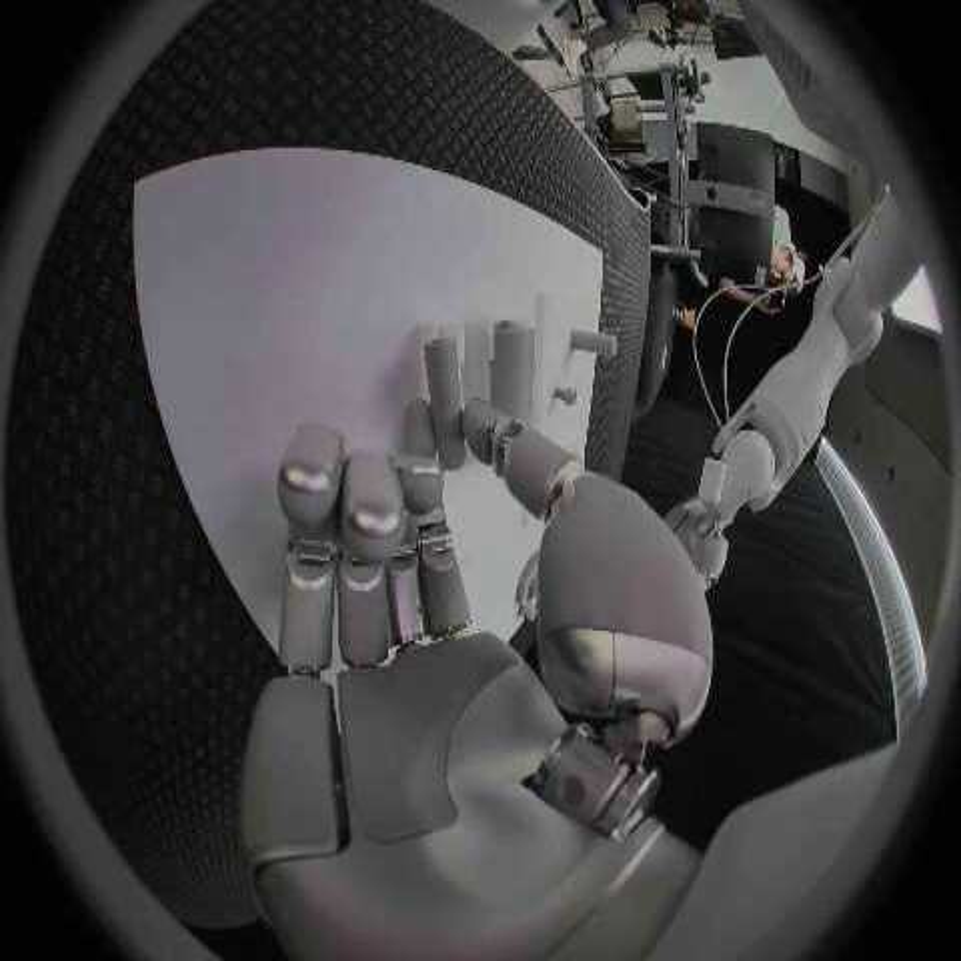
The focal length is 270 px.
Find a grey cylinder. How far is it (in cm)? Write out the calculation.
Location: (511, 375)
Edges: (491, 370), (533, 373)
Size in the image = √((533 - 491)² + (373 - 370)²) = 42 px
Actual size ≈ 2.4 cm
Distance from the camera = focal length × actual size / size in the image = 270 × 2.4 / 42 = 15.4 cm
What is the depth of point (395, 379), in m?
0.12
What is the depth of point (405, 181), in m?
0.09
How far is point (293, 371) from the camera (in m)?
0.09
